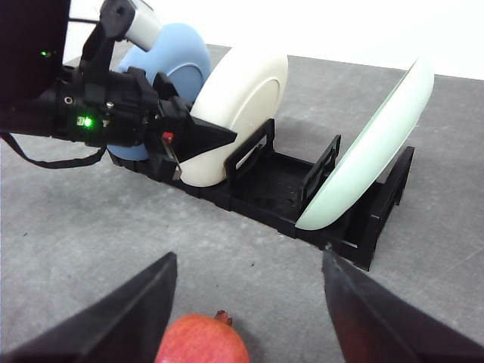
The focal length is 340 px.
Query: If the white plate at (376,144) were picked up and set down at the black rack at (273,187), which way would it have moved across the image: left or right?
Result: left
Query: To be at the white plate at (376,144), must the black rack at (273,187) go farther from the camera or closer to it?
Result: closer
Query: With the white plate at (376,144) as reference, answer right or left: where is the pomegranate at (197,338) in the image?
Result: left
